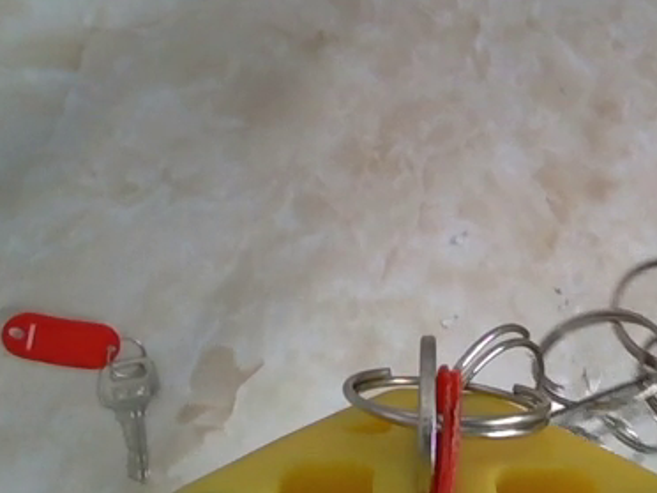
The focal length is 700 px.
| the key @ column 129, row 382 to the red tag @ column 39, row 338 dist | 4.3 cm. |
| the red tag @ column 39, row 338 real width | 2.1 cm. |
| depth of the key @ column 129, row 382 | 31.6 cm. |
